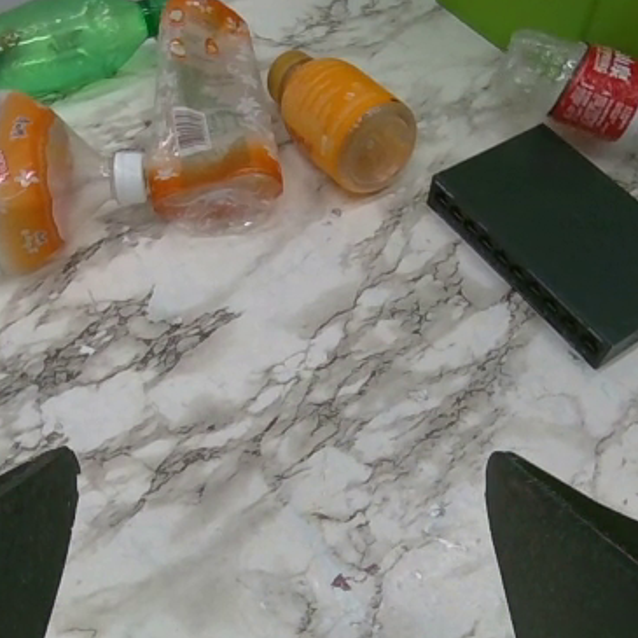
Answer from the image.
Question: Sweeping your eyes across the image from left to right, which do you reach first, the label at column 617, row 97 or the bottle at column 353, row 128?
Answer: the bottle

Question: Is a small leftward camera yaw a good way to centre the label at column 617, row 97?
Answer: no

